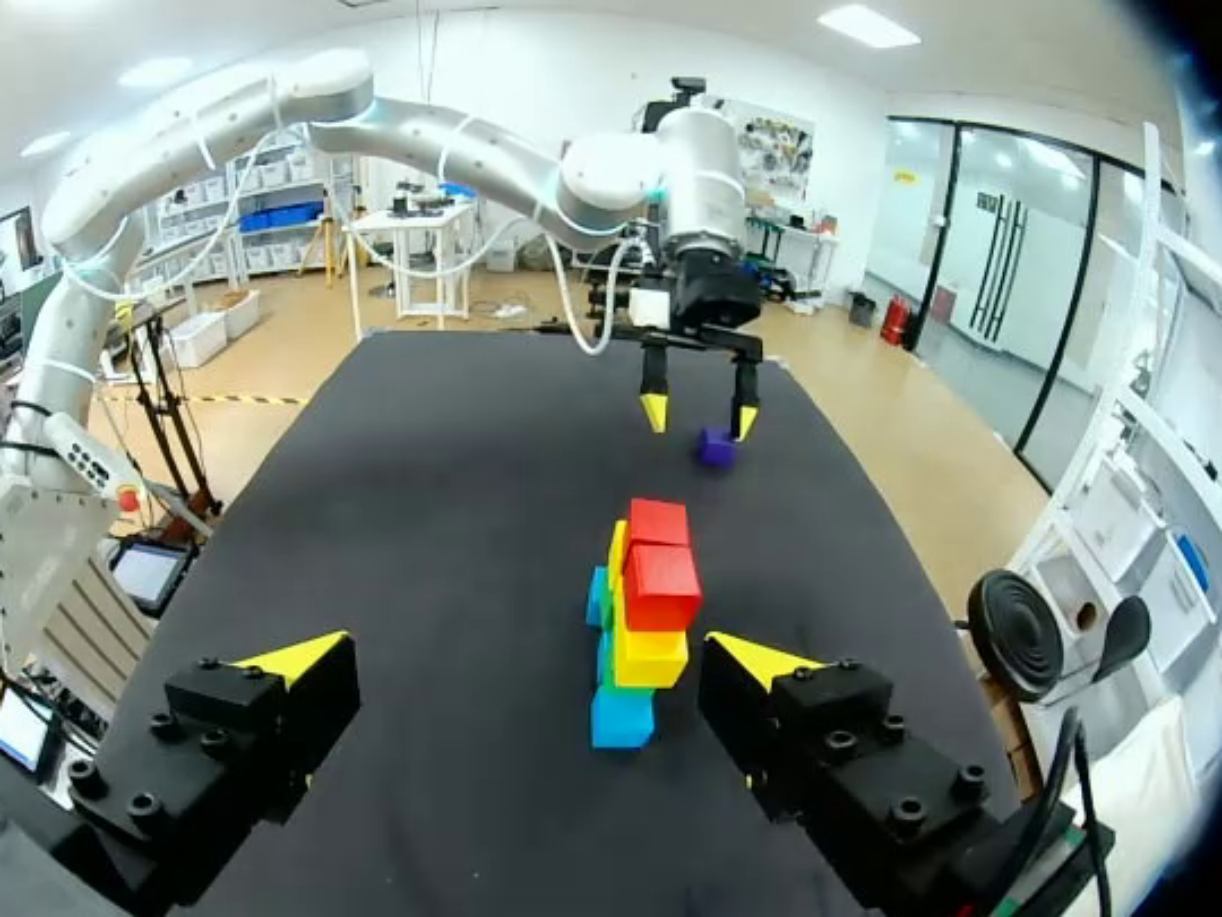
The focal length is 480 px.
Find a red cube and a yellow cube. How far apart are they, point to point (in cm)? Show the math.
Red cube: pixel (659, 578), depth ≈ 20.7 cm
Yellow cube: pixel (650, 660), depth ≈ 20.8 cm
Offset across the image ≈ 4.0 cm
Depth offset = 20.8 − 20.7 = 0.1 cm
Distance = √(offset across the image² + depth offset²) = √(4.0² + 0.1²) = 4.0 cm
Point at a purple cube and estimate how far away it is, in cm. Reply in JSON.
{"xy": [716, 444], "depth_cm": 46.8}
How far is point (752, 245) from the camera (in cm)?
374.9
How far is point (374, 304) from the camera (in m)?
3.072
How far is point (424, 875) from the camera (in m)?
0.177
